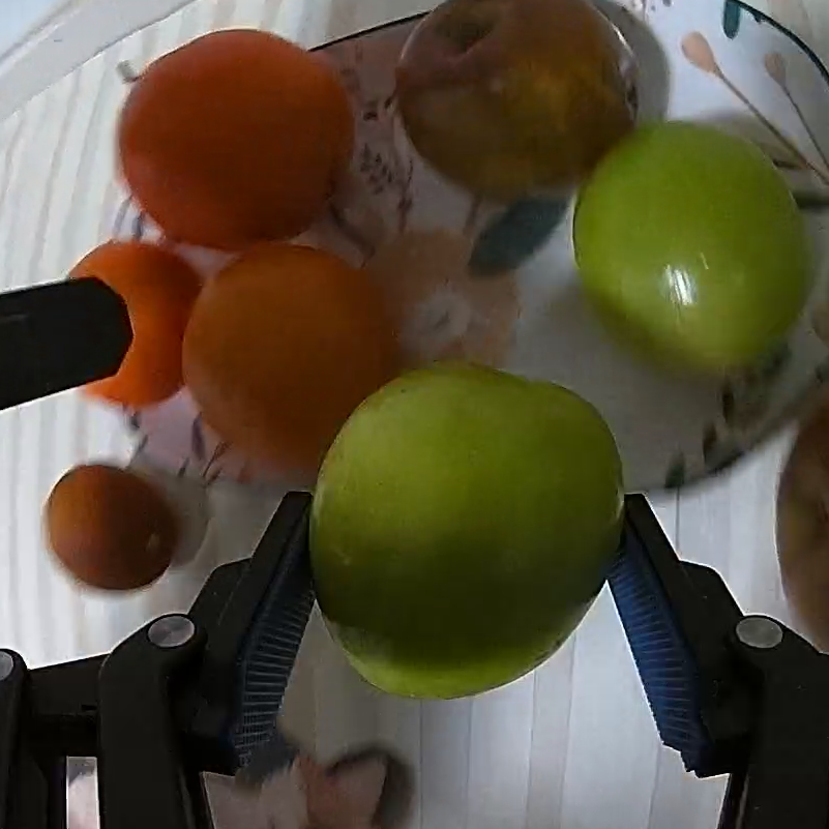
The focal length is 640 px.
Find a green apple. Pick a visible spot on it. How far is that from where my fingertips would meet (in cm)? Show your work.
Where the fingertips would meet: at (467, 519), depth ≈ 12.9 cm
Green apple: at (469, 492), depth ≈ 8.6 cm
Forward = object depth - fingertip depth = 8.6 - 12.9 = -4.3 cm
Right of the fingertips ≈ 0.0 cm
Down from the fingertips ≈ -1.6 cm
Distance = √(forward² + right² + down²) = √((-4.3)² + 0.0² + (-1.6)²) = 4.6 cm
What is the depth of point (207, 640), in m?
0.071
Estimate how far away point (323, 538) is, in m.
0.093
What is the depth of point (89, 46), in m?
0.324
